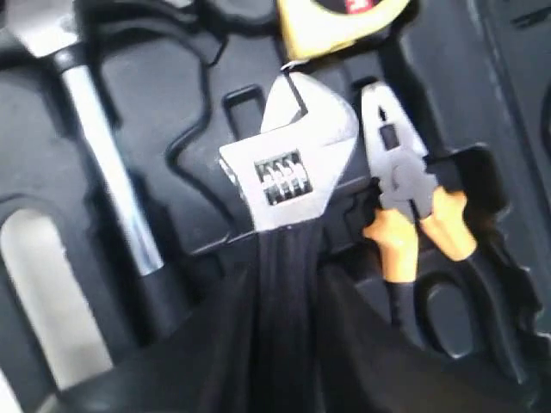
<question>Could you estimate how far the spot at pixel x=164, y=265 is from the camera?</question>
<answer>approx. 0.168 m</answer>
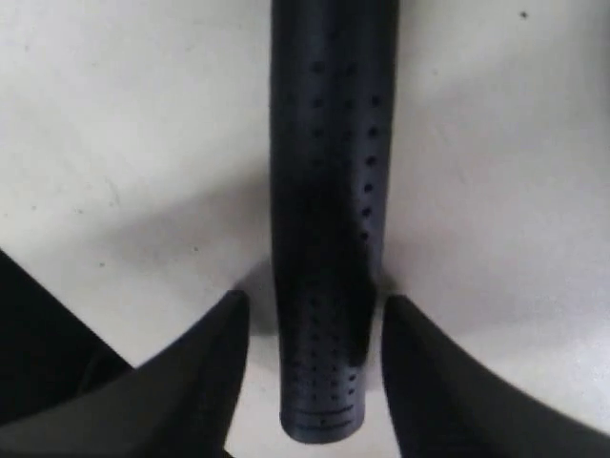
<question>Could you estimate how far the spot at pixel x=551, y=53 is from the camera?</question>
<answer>approx. 0.089 m</answer>
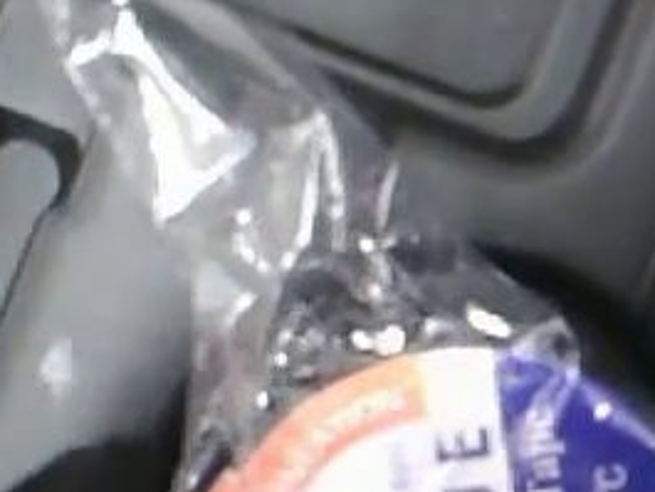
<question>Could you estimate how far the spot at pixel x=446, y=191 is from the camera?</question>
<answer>approx. 0.133 m</answer>
